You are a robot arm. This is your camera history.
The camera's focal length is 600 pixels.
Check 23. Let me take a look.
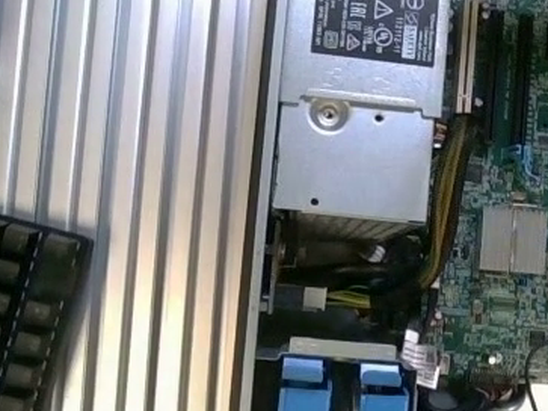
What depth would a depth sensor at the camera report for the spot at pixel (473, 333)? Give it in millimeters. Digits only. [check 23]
367
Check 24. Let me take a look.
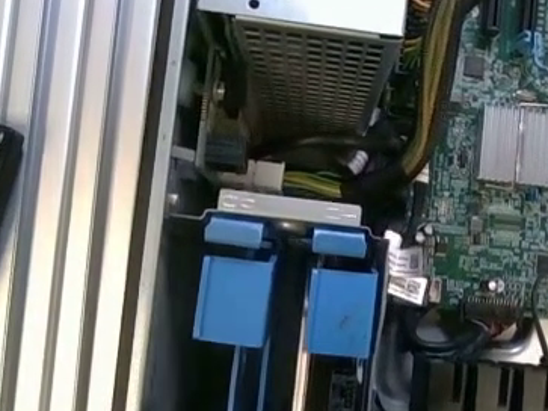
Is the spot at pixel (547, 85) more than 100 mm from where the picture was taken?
yes
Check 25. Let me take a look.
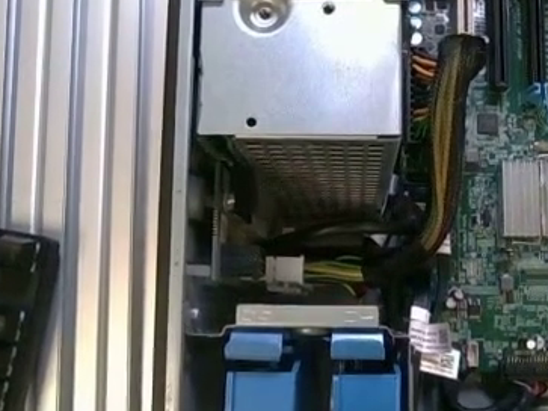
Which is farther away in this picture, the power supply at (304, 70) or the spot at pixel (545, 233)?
spot at pixel (545, 233)
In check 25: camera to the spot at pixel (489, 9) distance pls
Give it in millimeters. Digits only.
329
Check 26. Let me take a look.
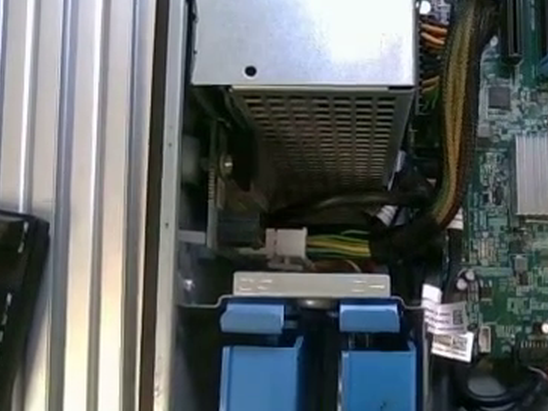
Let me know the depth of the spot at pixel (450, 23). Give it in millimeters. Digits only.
238
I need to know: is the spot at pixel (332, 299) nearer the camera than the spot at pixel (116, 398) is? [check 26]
yes
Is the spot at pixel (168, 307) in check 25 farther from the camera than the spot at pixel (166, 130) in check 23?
no
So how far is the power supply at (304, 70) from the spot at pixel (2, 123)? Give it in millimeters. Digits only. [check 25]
260
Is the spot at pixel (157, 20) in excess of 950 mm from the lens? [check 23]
no
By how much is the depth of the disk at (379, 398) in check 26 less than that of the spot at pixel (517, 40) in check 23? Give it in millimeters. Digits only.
231
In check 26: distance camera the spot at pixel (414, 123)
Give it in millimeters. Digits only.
301
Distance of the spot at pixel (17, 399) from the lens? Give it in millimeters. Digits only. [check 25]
335
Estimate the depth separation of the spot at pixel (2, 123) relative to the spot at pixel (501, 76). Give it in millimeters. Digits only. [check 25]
64
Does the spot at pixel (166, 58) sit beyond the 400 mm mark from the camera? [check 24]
no
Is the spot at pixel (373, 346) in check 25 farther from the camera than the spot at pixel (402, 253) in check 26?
no
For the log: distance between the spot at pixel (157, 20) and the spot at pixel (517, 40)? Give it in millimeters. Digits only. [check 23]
242
